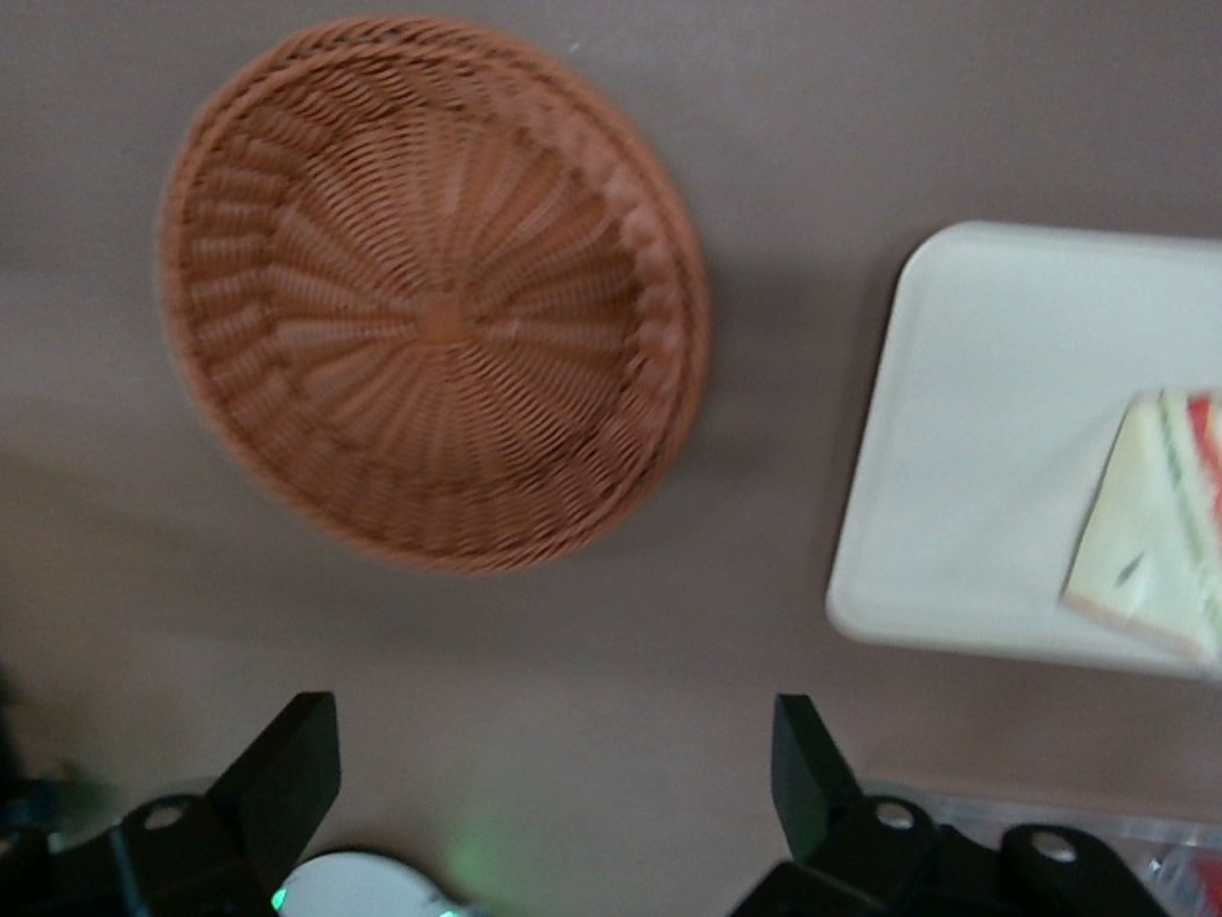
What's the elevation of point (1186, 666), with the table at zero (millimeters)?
Approx. 0 millimetres
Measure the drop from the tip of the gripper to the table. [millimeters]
Approx. 303 millimetres
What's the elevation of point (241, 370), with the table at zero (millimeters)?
Approx. 33 millimetres
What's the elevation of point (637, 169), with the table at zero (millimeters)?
Approx. 54 millimetres
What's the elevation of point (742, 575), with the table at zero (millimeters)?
Approx. 0 millimetres
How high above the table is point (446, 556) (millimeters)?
Approx. 49 millimetres
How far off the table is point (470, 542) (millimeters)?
Approx. 42 millimetres
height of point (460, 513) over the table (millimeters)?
Approx. 27 millimetres
